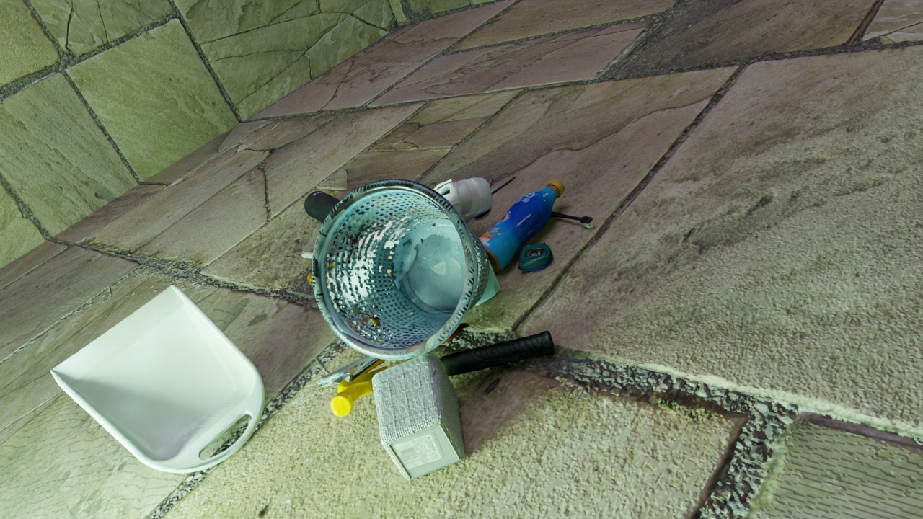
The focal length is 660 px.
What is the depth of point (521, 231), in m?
1.099
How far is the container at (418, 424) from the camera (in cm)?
80.1
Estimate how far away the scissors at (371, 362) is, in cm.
95.5
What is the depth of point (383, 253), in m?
1.021
